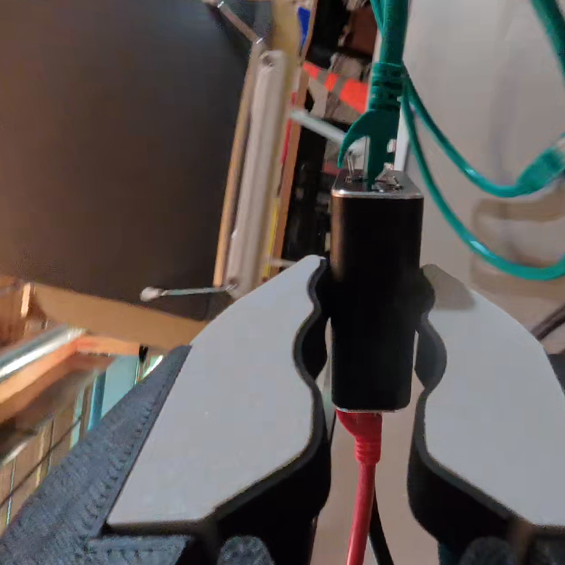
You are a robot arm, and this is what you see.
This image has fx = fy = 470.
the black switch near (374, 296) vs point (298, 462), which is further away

The black switch near (374, 296).

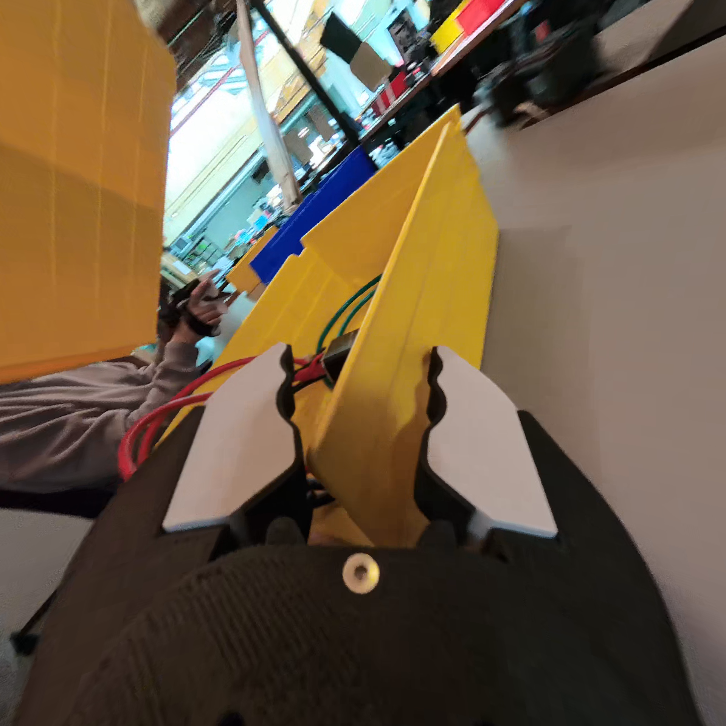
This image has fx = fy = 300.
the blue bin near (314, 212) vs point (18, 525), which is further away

Point (18, 525).

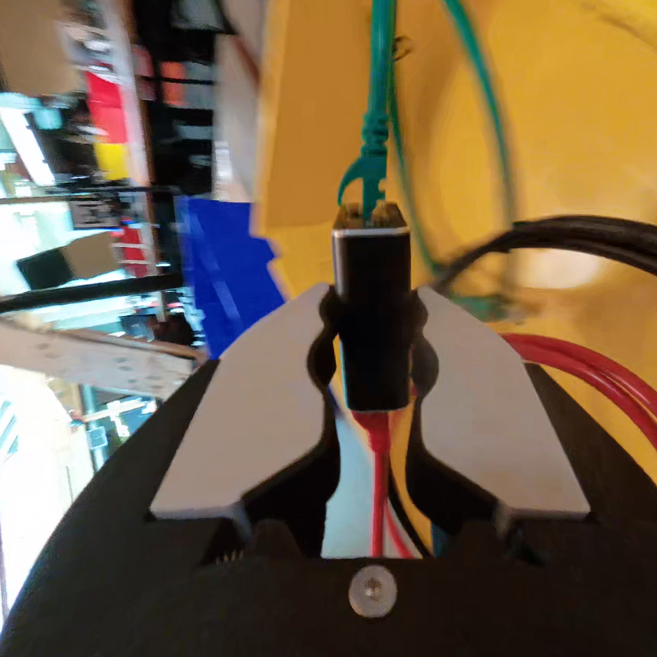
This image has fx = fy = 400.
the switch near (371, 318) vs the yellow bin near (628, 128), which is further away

The yellow bin.

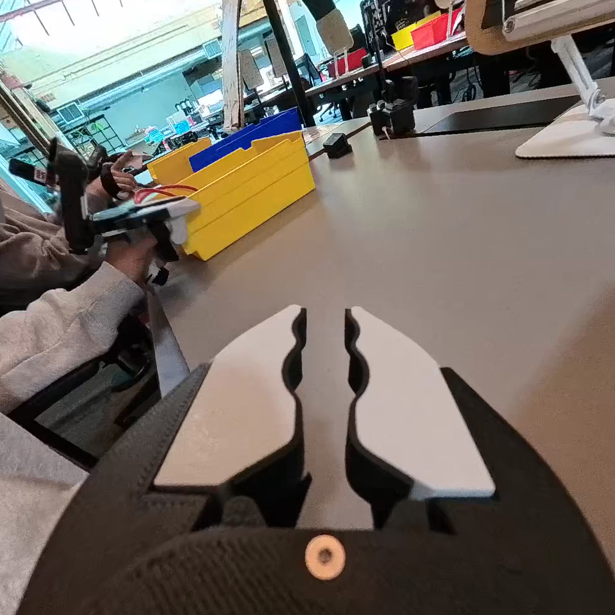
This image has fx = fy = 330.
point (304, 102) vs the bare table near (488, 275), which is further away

Point (304, 102).

